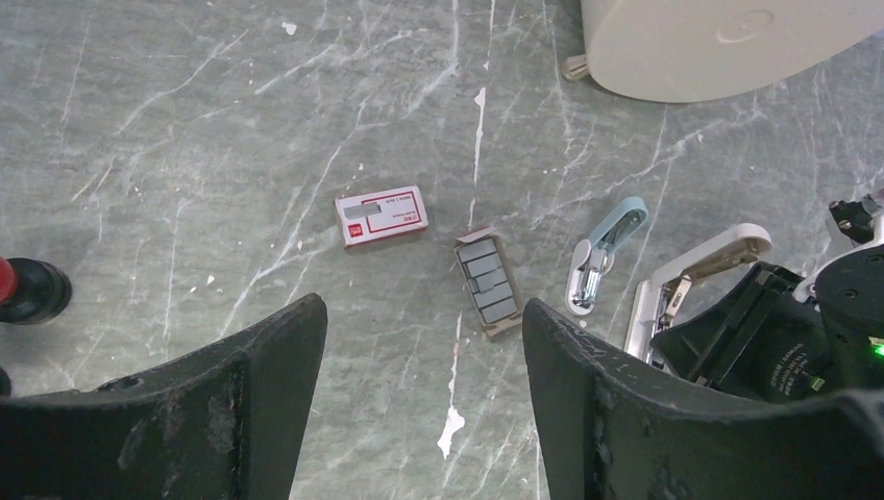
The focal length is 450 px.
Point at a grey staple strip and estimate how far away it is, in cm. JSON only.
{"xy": [505, 307], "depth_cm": 38.1}
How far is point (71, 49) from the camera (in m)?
0.329
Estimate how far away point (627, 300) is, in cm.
42.8
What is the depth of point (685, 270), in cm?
38.6
